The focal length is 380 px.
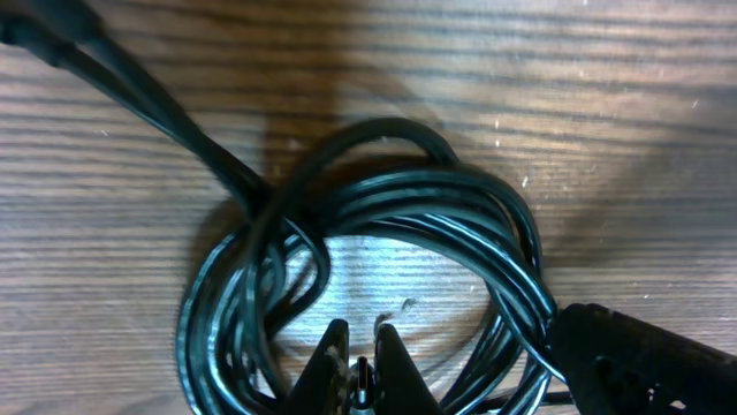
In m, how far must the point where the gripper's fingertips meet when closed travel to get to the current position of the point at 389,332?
0.014

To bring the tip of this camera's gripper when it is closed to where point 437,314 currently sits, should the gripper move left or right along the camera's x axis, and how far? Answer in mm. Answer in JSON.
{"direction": "right", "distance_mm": 26}

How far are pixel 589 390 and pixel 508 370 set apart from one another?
3.9 cm

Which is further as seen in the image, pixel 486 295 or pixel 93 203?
pixel 486 295

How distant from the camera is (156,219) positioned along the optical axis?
107mm

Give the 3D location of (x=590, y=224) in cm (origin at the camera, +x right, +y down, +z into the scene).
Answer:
(7.2, 0.5, 12.1)

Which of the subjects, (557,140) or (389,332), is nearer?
(389,332)

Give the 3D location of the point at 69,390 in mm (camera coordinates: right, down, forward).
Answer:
(-116, 70, 143)

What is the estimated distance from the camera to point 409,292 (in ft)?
0.429

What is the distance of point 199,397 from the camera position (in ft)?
0.422

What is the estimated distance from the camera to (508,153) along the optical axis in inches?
4.14

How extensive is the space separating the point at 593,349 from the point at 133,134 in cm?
13.7

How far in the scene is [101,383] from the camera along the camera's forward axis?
142 mm

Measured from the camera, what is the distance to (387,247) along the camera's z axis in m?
0.119

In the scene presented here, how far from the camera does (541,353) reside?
0.403ft

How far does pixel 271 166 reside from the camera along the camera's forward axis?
0.101 m

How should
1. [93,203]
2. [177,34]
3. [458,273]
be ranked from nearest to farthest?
[177,34] < [93,203] < [458,273]

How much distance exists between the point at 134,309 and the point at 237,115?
3.12 inches

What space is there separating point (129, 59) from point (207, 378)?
99mm

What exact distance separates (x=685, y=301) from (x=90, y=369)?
0.755 feet

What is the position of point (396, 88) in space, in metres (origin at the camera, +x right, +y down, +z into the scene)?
(0.007, -0.030, 0.093)

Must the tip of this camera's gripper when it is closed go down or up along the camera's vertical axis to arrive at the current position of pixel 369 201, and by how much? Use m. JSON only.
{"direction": "up", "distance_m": 0.036}

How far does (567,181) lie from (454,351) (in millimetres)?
80

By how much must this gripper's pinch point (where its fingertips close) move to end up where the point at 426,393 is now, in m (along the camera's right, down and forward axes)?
(0.010, -0.004, -0.035)

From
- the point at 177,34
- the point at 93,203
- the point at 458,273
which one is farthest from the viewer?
the point at 458,273

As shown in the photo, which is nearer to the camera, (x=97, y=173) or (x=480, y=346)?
(x=97, y=173)

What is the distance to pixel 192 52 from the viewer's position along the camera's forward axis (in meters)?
0.085
